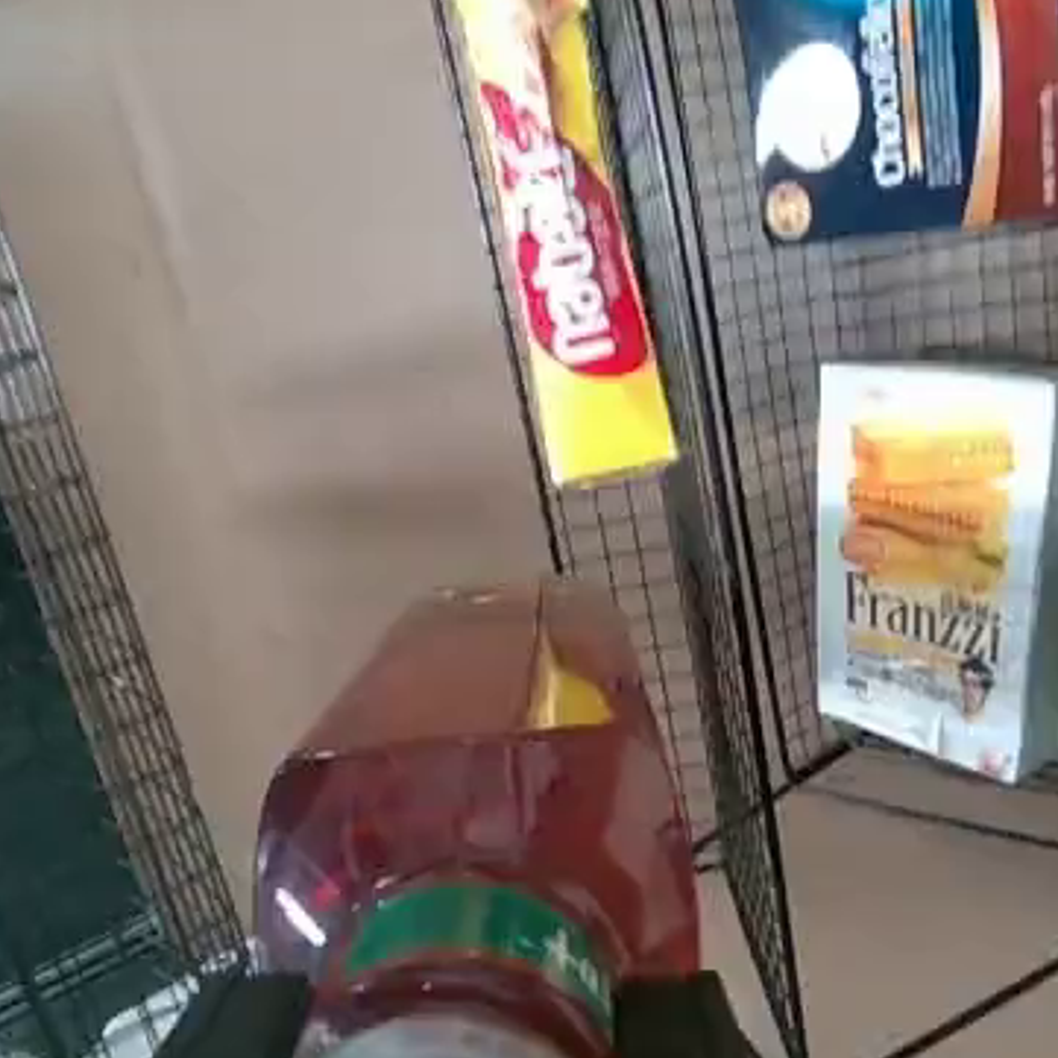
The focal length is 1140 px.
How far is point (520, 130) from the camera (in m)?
0.29
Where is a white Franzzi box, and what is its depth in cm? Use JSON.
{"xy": [953, 464], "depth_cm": 42.0}
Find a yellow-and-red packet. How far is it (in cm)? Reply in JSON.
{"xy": [517, 1], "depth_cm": 28.0}
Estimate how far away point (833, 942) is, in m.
0.63
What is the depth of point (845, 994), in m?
0.63
